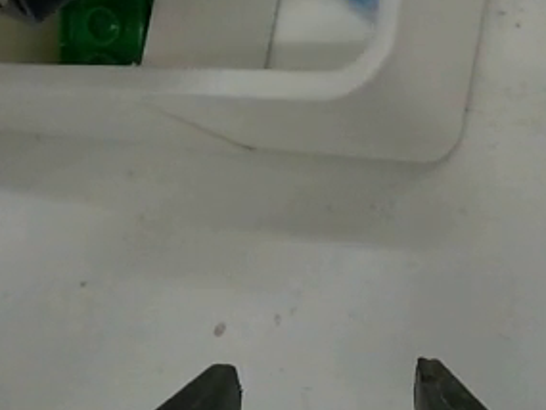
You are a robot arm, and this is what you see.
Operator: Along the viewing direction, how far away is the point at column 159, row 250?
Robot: roughly 30.0 cm
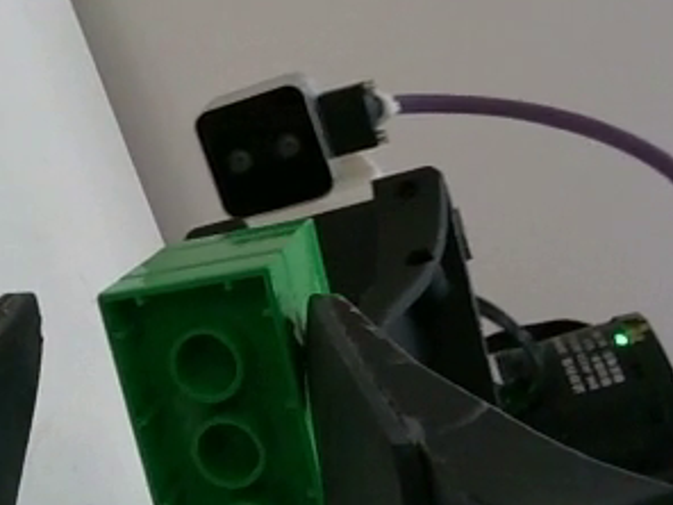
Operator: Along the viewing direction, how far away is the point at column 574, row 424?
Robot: roughly 30.4 cm
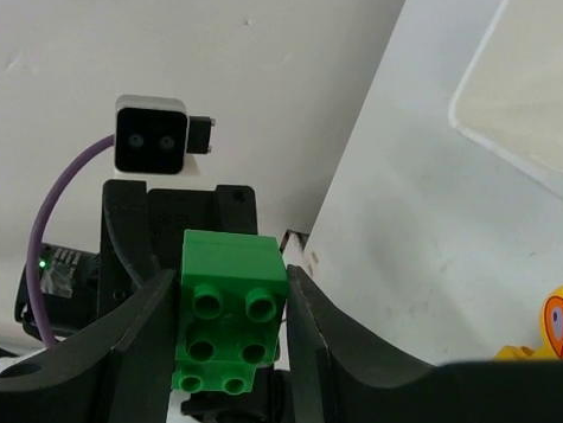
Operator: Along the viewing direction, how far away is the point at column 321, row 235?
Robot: roughly 63.5 cm
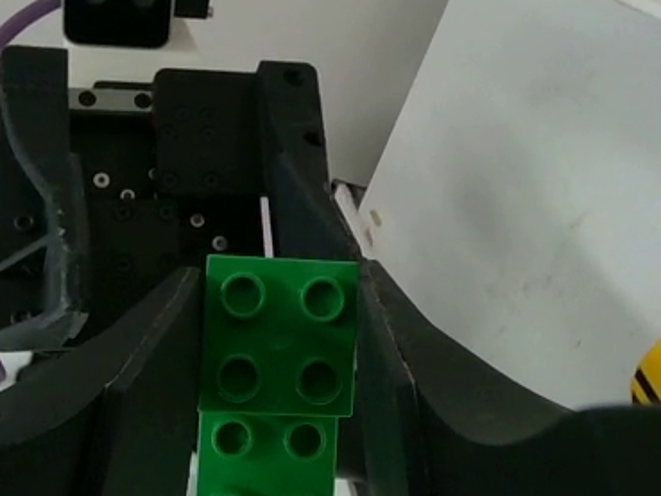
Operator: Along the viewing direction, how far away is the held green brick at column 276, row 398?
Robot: roughly 14.7 cm
